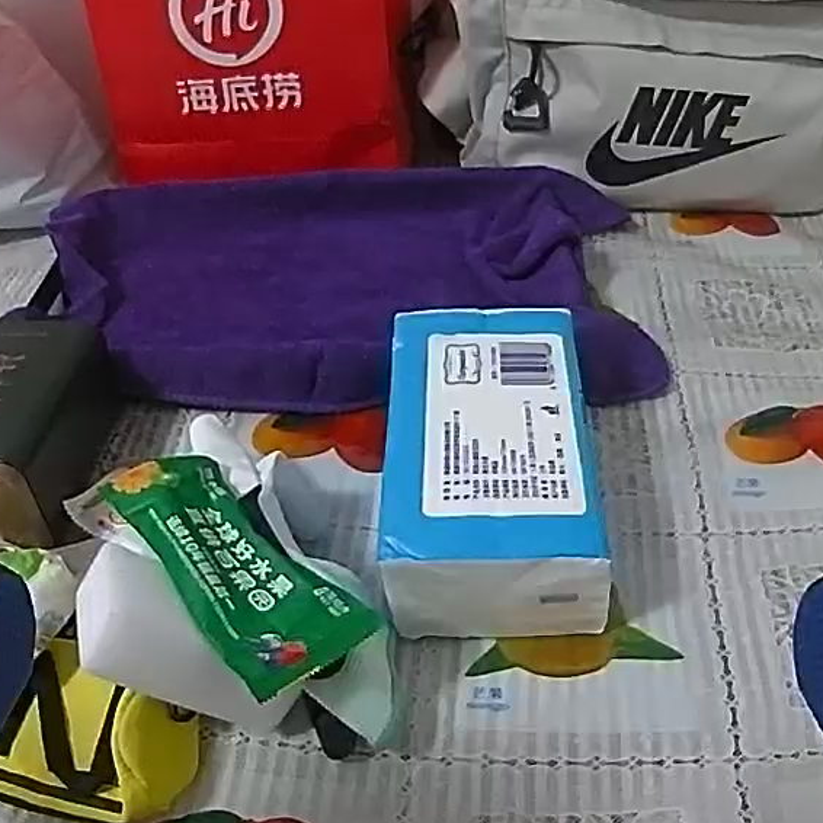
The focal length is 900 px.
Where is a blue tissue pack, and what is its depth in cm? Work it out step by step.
Pixel: (489, 477)
Opposite edges: (381, 475), (595, 471)
Span in the image = √((595 - 381)² + (475 - 471)²) = 214 px
Actual span ≈ 8.7 cm
Distance = focal length · actual span / span in the image = 900 · 8.7 / 214 = 36.6 cm
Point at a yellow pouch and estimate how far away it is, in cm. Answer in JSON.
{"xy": [86, 746], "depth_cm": 29.7}
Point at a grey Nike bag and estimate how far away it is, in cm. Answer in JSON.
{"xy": [684, 83], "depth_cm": 58.8}
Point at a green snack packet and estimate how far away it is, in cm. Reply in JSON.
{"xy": [279, 621], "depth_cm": 30.3}
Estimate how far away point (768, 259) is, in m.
0.585
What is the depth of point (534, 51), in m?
0.606
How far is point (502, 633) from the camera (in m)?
0.351
